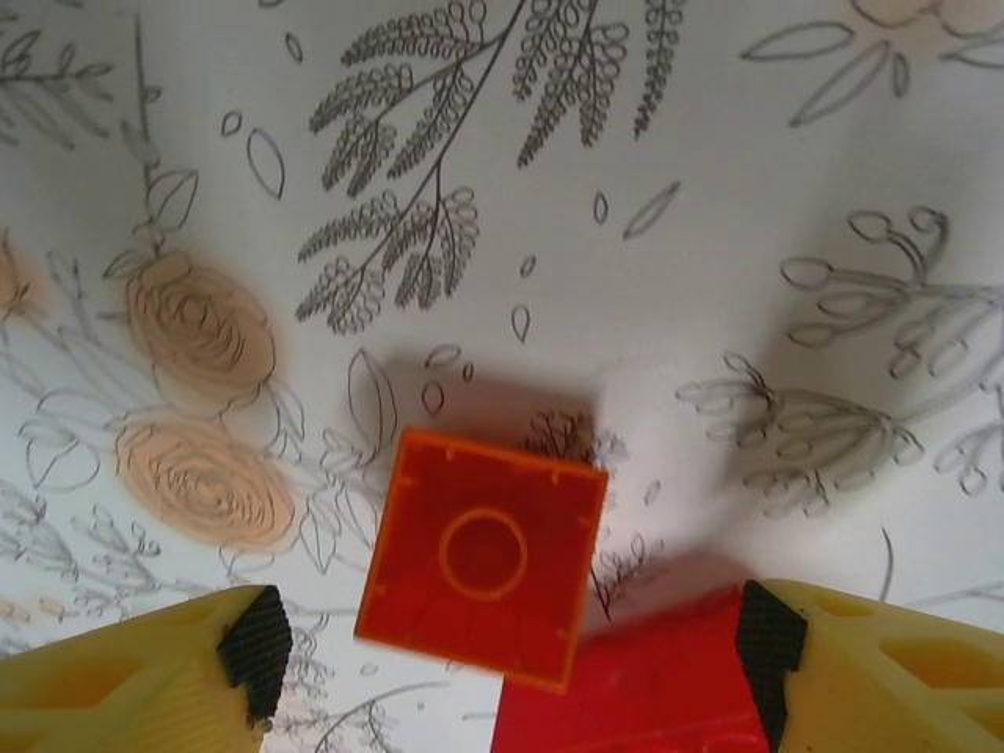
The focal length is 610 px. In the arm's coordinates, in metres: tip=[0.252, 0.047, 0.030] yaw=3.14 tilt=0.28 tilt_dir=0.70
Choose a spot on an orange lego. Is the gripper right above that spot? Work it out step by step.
Orange lego: pixel (479, 571)
Going straight down, the gripper lands at: (514, 609)
Error right in the image ≈ -0.005 m
Error up in the image ≈ 0.006 m
Image right, in the arm's axes = (cos(yaw), sin(yaw)) = (cos(3.14), sin(3.14)) = (-1.000, 0.002)
Image up, in the arm's axes = (-sin(yaw), cos(yaw)) = (-0.002, -1.000)
Move = error right × image right + error up × image up = -0.005 × (-1.000, 0.002) + 0.006 × (-0.002, -1.000) = (0.005, -0.006) m
Goal = tip + move = (0.252, 0.047) + (0.005, -0.006) = (0.257, 0.041) m
Distance to move = √(0.005² + (-0.006)²) = 0.008 m
Lined up (within 0.02 m)? 0.008 < 0.02, so yes
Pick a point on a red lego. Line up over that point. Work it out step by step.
Red lego: pixel (656, 686)
Going straight down, the gripper lands at: (514, 609)
Error right in the image ≈ 0.025 m
Error up in the image ≈ -0.029 m
Image right, in the arm's axes = (cos(yaw), sin(yaw)) = (cos(3.14), sin(3.14)) = (-1.000, 0.002)
Image up, in the arm's axes = (-sin(yaw), cos(yaw)) = (-0.002, -1.000)
Move = error right × image right + error up × image up = 0.025 × (-1.000, 0.002) + (-0.029) × (-0.002, -1.000) = (-0.025, 0.029) m
Goal = tip + move = (0.252, 0.047) + (-0.025, 0.029) = (0.227, 0.076) m
Distance to move = √((-0.025)² + 0.029²) = 0.038 m
Lined up before moving (within 0.02 m)? 0.038 ≥ 0.02, so no
